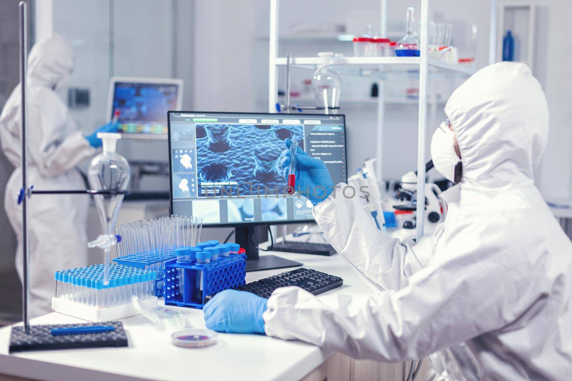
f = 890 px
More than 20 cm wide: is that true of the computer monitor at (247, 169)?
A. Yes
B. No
A.
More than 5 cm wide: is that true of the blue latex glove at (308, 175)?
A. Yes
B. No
A.
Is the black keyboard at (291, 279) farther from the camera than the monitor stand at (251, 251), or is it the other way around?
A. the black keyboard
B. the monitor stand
B.
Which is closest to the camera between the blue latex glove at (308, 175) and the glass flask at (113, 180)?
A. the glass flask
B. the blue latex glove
A.
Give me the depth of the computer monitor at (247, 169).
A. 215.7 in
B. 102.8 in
B.
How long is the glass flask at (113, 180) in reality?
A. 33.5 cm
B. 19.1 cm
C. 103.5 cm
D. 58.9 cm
A.
